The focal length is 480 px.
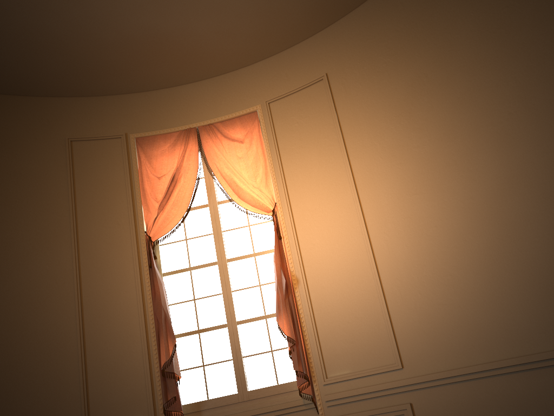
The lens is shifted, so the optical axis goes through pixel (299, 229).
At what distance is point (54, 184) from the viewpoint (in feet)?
15.1

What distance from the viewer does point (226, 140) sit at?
4.93 m

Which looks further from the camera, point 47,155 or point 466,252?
point 47,155

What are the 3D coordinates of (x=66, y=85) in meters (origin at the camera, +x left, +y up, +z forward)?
(2.33, 1.44, 4.80)

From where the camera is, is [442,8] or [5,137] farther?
[5,137]

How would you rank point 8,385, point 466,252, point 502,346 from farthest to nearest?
1. point 8,385
2. point 466,252
3. point 502,346

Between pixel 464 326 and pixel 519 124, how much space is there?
1.52 metres

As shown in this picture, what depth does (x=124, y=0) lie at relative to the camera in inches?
157

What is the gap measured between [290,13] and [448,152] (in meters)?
2.00

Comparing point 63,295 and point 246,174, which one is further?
point 246,174

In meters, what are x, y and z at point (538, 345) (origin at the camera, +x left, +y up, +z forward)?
(-1.62, -0.78, 3.25)

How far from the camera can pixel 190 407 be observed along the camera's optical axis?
4354 mm

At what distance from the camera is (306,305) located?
4.24 meters

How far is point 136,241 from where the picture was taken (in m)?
4.57

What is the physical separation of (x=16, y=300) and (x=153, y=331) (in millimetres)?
1178

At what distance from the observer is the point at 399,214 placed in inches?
159

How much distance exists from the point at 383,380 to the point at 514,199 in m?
1.73

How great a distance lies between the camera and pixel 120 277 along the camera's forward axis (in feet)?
14.6

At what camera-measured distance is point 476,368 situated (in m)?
3.47

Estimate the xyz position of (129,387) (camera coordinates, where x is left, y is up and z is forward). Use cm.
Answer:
(147, -136, 416)

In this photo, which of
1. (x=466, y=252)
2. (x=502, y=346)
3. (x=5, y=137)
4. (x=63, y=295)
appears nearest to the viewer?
(x=502, y=346)

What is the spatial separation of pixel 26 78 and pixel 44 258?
1.75 metres

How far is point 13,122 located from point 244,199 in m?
2.38
